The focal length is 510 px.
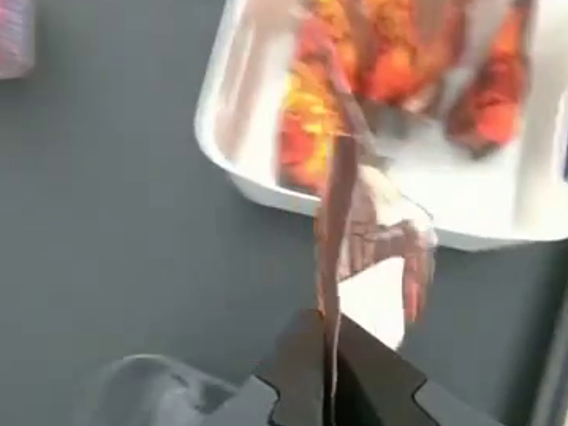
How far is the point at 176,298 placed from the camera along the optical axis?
32.0 cm

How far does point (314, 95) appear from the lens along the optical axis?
254mm

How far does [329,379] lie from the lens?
0.082 metres

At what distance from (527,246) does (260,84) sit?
0.204 m

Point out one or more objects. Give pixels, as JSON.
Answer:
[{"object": "sachet", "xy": [358, 214]}]

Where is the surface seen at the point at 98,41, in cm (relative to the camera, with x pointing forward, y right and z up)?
(36.5, -13.1, 12.0)

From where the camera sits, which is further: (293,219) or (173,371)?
(293,219)

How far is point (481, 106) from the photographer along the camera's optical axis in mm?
309

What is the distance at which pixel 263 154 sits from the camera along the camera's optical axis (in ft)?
1.118

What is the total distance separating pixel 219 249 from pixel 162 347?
2.78 inches

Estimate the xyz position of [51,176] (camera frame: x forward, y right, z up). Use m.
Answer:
(0.340, -0.155, 0.024)

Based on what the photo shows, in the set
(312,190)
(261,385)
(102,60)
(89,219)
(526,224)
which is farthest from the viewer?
(102,60)

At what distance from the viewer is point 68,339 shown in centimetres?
31.3

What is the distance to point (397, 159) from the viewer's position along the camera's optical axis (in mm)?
340

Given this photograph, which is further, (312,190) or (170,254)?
(170,254)

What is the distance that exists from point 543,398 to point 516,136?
0.541 feet

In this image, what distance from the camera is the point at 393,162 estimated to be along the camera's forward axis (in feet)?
1.110

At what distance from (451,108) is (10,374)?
0.324 metres
